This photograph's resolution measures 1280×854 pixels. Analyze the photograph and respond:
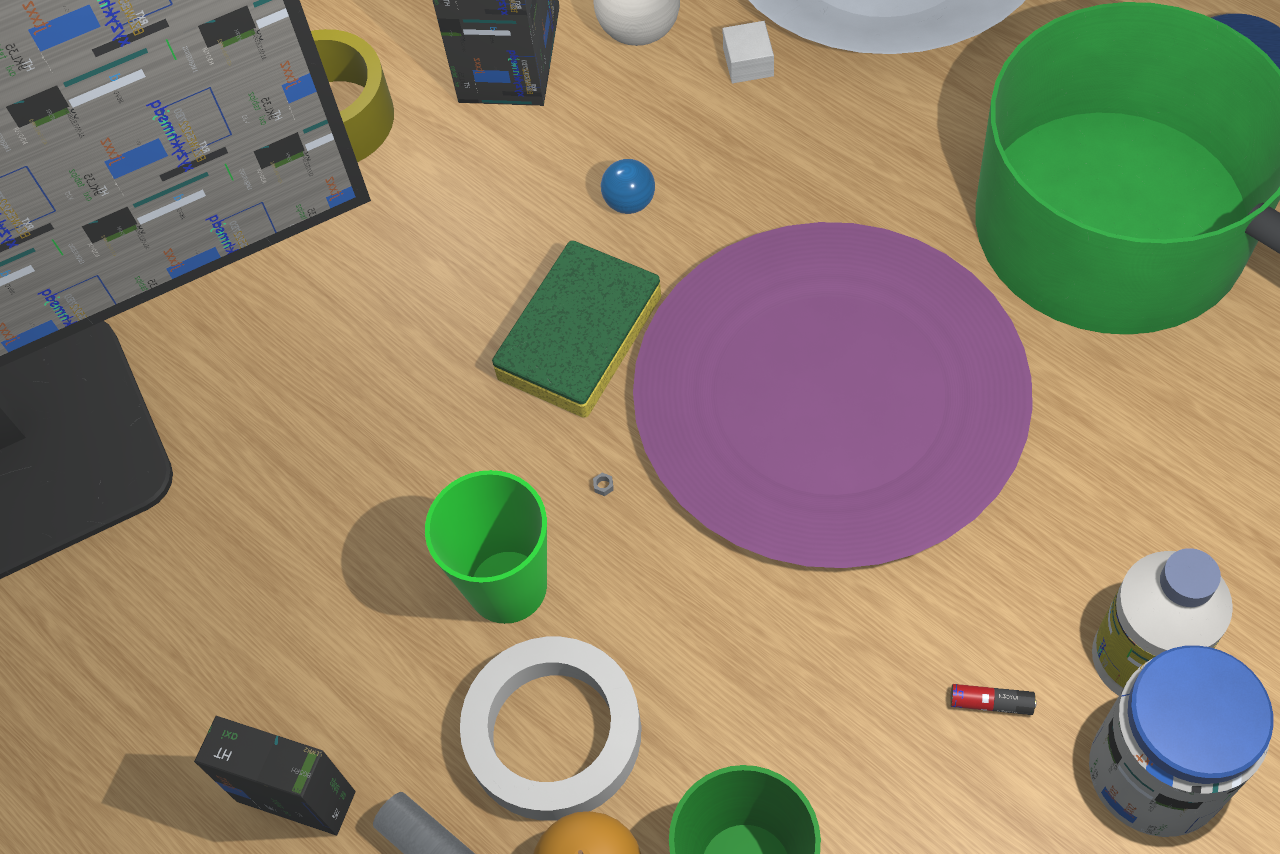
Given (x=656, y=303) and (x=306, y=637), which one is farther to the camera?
(x=656, y=303)

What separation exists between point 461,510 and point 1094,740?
0.41m

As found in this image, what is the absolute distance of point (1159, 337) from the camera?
3.681 ft

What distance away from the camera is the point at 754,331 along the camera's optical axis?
1141 millimetres

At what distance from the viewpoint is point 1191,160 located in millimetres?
1185

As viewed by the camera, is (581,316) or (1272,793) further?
(581,316)

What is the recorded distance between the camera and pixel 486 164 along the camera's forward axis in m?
1.23

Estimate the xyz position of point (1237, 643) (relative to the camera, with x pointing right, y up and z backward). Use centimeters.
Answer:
(37.3, -13.5, -101.5)

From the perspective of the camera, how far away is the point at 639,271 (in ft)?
3.76

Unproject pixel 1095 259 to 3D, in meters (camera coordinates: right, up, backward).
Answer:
(0.295, 0.108, -1.053)

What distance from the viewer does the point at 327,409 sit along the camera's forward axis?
44.83 inches

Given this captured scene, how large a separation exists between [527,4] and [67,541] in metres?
0.49

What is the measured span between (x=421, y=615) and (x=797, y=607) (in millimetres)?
244

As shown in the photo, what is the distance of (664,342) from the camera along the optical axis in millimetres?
1132

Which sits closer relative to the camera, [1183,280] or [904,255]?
[1183,280]

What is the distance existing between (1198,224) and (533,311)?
18.78 inches

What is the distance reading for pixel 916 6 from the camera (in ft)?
4.17
